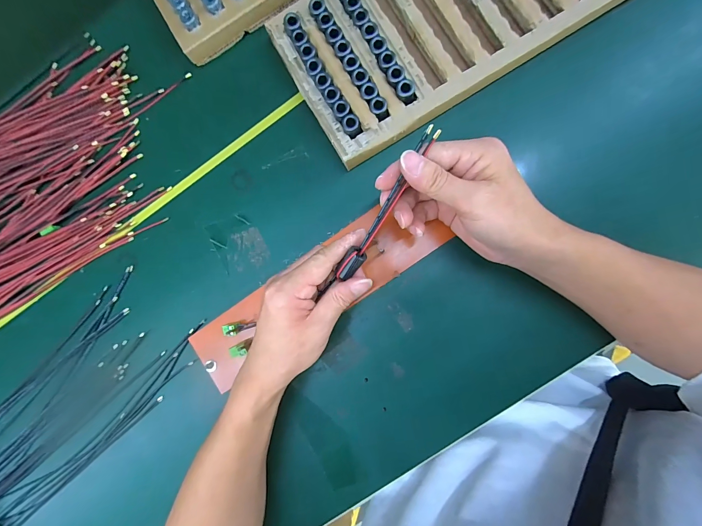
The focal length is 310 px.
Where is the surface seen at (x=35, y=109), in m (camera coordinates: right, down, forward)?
(-0.371, -0.181, 0.364)

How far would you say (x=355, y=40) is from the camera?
12.14 inches

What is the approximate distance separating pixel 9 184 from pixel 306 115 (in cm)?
36.8

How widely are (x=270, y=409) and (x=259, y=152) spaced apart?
0.878 feet

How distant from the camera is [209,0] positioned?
12.65 inches

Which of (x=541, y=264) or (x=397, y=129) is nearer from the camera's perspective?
(x=541, y=264)

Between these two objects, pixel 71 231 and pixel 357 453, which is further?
pixel 71 231

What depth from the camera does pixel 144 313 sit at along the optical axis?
35.5cm

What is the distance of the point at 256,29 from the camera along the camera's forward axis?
1.150ft

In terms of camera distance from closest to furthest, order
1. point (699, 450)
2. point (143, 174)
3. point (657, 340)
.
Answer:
point (699, 450) → point (657, 340) → point (143, 174)

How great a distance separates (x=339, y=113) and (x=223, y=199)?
0.160 metres

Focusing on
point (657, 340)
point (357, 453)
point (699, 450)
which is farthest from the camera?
point (357, 453)

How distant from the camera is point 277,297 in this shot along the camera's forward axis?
24.7 centimetres

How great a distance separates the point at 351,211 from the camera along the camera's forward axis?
0.333 m

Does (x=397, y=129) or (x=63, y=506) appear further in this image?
(x=63, y=506)

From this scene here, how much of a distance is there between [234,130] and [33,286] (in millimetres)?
304

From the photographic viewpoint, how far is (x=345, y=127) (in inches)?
12.06

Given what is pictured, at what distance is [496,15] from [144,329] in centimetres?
49.5

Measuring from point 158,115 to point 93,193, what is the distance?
12.0cm

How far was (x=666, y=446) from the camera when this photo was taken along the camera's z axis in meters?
0.215

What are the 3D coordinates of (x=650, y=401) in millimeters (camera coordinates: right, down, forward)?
(324, 150, 334)

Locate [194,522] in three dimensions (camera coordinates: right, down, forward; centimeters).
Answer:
(-13.5, 22.4, 26.6)

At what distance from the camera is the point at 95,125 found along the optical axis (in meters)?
0.362
